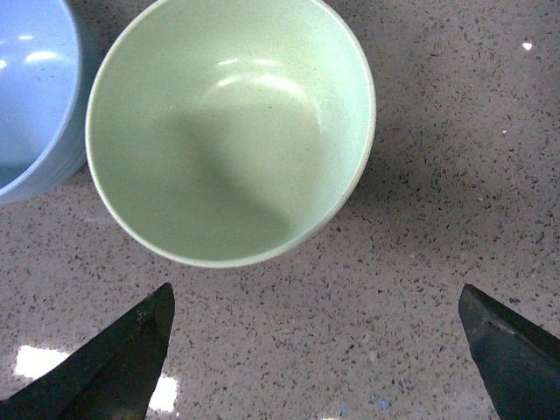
- the green bowl at (228, 131) ↔ the point at (227, 282) distance: 9 cm.
- the point at (120, 125) distance to camera: 17 cm.
- the green bowl at (228, 131) depth from viewpoint: 21 cm.
- measured depth of the blue bowl at (31, 87): 24 cm.
- farthest of the point at (222, 188) and the point at (116, 365): The point at (222, 188).
- the point at (387, 342) z distance from camera: 18 cm.
- sensor-to-point at (116, 260) distance: 22 cm.
